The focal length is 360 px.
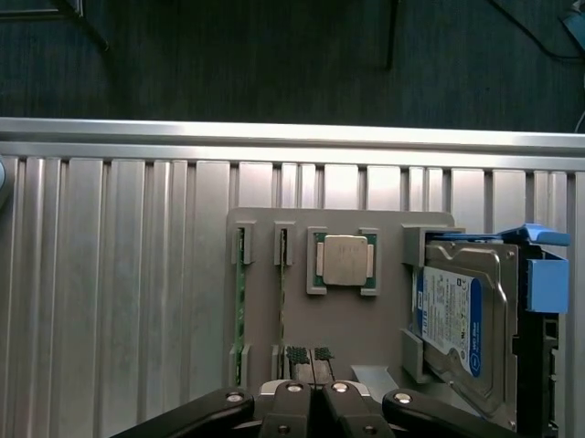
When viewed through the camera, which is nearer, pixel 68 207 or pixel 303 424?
pixel 303 424

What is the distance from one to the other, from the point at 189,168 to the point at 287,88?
932 mm

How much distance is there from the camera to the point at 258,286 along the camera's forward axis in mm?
324

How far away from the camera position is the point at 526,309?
17.6cm

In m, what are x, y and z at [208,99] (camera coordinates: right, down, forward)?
(-0.270, -0.403, 1.171)

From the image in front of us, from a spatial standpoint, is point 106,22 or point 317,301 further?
point 106,22

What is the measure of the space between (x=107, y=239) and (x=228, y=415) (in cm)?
28.7

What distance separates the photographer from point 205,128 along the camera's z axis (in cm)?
33.6

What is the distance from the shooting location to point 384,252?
326 mm

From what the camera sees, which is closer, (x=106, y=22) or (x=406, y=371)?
(x=406, y=371)

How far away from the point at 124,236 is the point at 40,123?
13.2 centimetres

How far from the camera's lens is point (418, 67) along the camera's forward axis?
1205 mm

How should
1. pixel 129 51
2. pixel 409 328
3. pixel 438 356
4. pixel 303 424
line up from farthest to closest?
1. pixel 129 51
2. pixel 409 328
3. pixel 438 356
4. pixel 303 424

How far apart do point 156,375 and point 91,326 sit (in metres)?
0.075

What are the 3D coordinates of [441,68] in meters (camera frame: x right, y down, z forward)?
(0.505, -0.524, 1.209)

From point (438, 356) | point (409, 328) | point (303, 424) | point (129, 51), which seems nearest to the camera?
point (303, 424)

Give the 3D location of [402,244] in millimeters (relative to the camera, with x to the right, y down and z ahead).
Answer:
(101, 19, 327)

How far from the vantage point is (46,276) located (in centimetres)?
33.0

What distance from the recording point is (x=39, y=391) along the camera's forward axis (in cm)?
32.7

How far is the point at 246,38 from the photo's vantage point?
1188mm

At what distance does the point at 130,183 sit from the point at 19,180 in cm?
10.4

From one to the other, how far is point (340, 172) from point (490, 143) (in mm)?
146

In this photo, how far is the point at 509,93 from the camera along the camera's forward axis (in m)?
1.213
